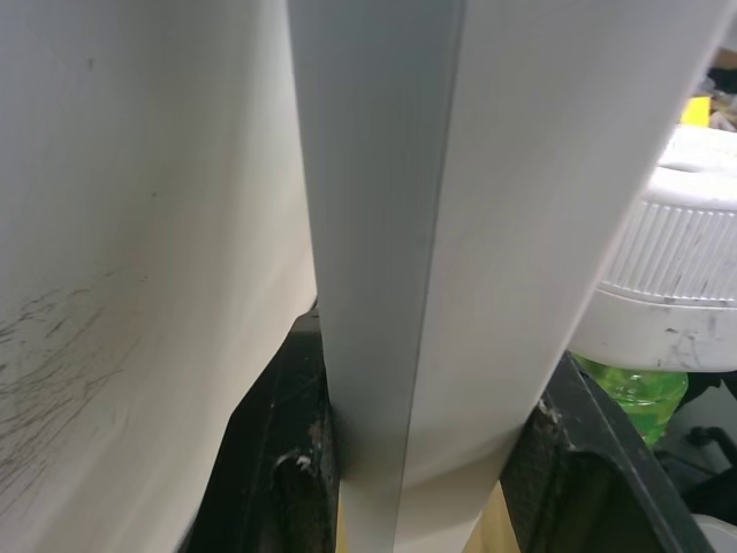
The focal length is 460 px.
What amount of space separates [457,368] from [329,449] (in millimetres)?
23

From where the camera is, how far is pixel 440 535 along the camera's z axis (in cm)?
8.5

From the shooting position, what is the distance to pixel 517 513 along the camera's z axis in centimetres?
7.0

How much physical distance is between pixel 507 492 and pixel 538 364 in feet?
0.094

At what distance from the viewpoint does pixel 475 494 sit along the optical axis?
7.6 cm

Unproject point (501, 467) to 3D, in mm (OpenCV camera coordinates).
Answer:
(22, 30, 71)

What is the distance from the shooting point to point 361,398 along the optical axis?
6.1 cm

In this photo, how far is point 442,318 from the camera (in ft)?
0.173

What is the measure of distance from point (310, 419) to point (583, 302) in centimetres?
3.7

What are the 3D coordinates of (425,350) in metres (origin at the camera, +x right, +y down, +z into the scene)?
(0.007, 0.009, 0.055)

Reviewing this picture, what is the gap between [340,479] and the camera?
2.93 inches

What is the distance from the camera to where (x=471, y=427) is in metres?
0.063

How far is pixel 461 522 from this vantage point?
0.083 m

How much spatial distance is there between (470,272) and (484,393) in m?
0.018

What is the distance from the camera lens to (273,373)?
0.068 metres

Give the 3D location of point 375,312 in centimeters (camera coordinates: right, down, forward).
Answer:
(0.1, 0.4, 5.3)

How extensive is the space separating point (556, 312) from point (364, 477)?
0.131 feet
